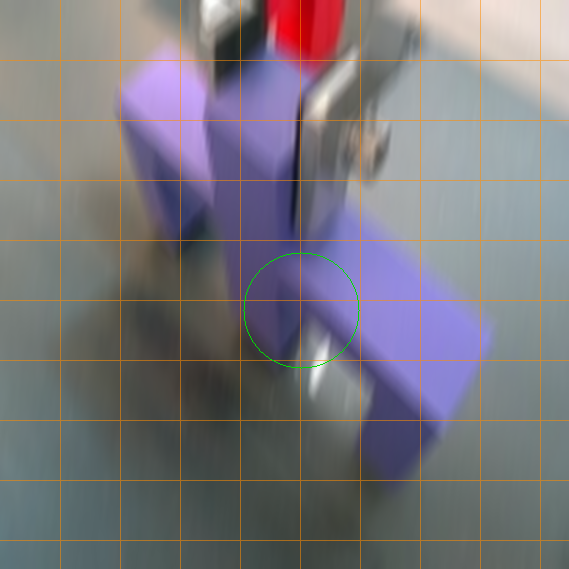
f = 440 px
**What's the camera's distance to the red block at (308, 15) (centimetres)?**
Approximately 25.4 centimetres

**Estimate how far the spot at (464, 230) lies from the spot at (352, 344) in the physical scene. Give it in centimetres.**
Approximately 13.9 centimetres

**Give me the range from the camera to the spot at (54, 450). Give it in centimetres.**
Approximately 12.6 centimetres

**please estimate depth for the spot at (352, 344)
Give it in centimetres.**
Approximately 14.0 centimetres

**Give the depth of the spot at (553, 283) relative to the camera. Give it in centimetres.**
Approximately 24.0 centimetres

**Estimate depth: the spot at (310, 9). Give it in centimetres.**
Approximately 25.1 centimetres

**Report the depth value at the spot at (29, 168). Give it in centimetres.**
Approximately 22.8 centimetres

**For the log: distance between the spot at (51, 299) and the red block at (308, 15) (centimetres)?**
Approximately 18.6 centimetres

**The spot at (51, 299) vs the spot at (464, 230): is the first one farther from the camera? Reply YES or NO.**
NO

